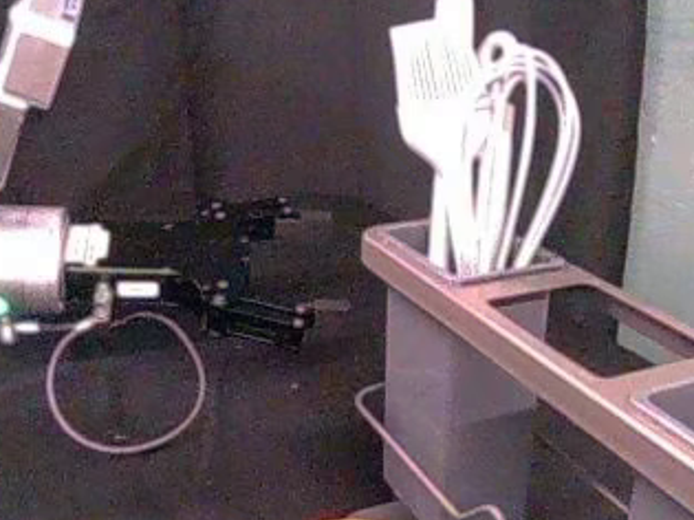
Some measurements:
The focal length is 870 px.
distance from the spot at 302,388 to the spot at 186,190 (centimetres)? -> 41.2 centimetres
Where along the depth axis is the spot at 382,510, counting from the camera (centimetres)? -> 42.0 centimetres
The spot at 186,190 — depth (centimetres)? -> 91.9 centimetres
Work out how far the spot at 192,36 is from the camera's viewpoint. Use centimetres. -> 86.4 centimetres
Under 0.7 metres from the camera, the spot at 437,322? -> Yes
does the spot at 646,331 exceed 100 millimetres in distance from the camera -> Yes
